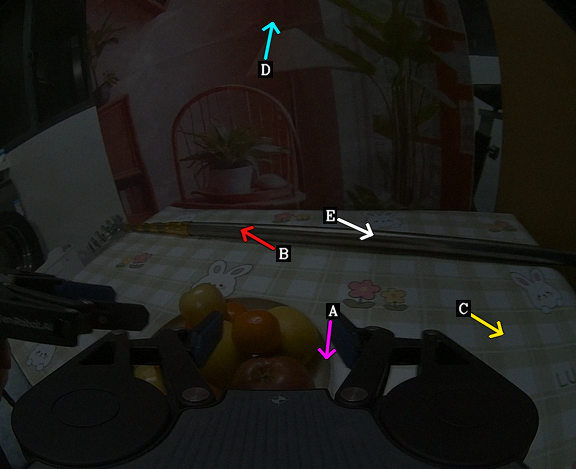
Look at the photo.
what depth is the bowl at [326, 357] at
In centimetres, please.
22.3
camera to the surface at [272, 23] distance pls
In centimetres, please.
52.1
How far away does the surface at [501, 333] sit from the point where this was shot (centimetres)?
21.3
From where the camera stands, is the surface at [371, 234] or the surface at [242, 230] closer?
surface at [371, 234]
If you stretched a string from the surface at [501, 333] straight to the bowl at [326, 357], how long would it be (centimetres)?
20.8
